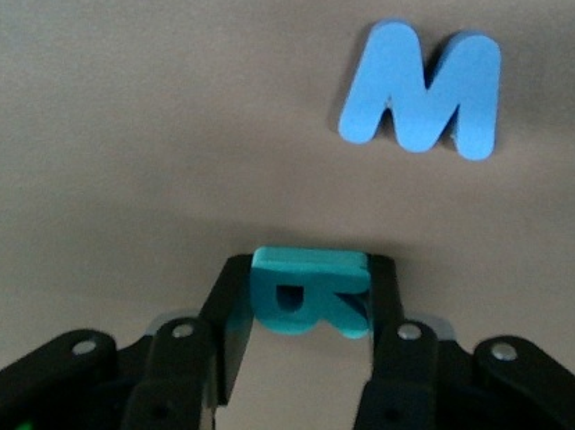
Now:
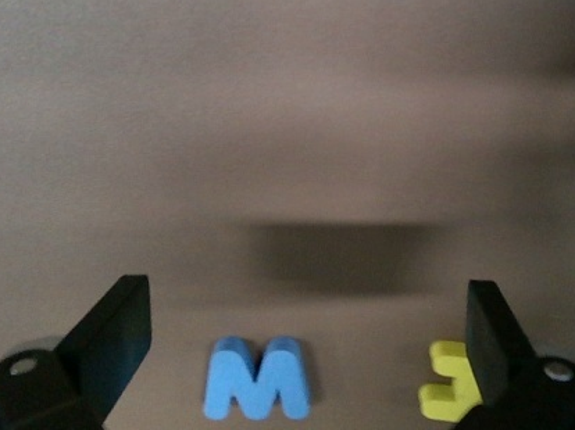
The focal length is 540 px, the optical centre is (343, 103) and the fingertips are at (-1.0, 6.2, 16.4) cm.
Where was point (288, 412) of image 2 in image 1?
[464, 147]
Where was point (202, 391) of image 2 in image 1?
[341, 91]
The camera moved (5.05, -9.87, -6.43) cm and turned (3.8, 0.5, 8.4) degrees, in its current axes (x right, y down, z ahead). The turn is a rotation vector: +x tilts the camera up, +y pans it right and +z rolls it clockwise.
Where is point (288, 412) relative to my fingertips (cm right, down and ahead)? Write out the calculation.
Same point in image 1: (464, 147)
Lens distortion: small
With the camera's turn undone = (464, 147) rotated by (-3.8, -0.5, -8.4) degrees = (468, 165)
Shift in y = 165 - 412 = -247 px
Pixels from centre = 165 - 103 = 62 px
Depth = (focal length * move down - pixels from centre * move ahead) / shift = (540 * (-9.87) - 62 * (-6.43)) / (-247) = (-5329.8 - (-398.66)) / (-247) = -4931.14 / (-247) = 20.0 cm
Right of the camera: about -2.0 cm
Down from the camera: about 11.6 cm
Offset = (right, down, depth) - fingertips = (-2.0, 11.6, 20.0) - (-1.0, 6.2, 16.4) = (-1.0, 5.4, 3.6) cm
If I closed now, would that point be between the fingertips? no
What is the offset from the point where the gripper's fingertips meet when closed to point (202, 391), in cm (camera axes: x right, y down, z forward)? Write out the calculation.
Same point in image 1: (341, 91)
Lens distortion: small
With the camera's turn undone = (341, 91) rotated by (-3.8, -0.5, -8.4) degrees = (337, 127)
Shift in y = 127 - 391 = -264 px
Pixels from centre = 127 - 103 = 24 px
Depth = (focal length * move down - pixels from centre * move ahead) / shift = (540 * (-9.87) - 24 * (-6.43)) / (-264) = (-5329.8 - (-154.32)) / (-264) = -5175.48 / (-264) = 19.6 cm
Right of the camera: about -5.2 cm
Down from the camera: about 10.6 cm
Offset = (right, down, depth) - fingertips = (-5.2, 10.6, 19.6) - (-1.0, 6.2, 16.4) = (-4.2, 4.4, 3.2) cm
If I closed now, would that point be between the fingertips? no
